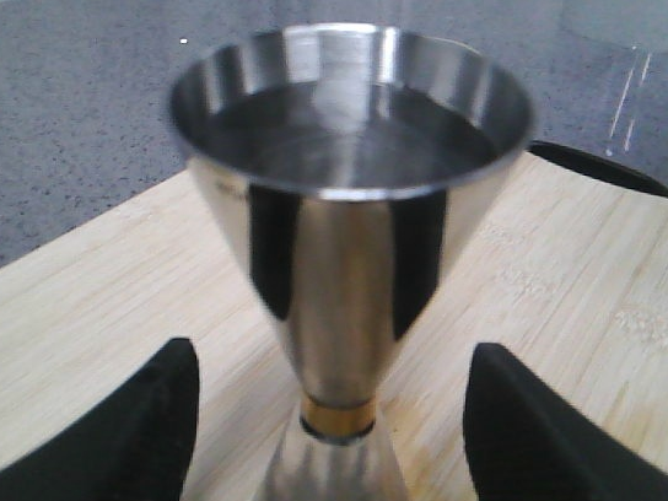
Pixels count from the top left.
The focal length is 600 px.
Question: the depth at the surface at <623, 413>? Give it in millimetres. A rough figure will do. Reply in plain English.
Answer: That's 178 mm.

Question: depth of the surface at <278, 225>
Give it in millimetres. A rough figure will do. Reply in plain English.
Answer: Somewhere near 66 mm.

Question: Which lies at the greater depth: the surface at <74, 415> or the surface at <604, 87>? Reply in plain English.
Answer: Farther: the surface at <604, 87>

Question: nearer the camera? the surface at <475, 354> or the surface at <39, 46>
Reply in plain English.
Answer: The surface at <475, 354>, it seems.

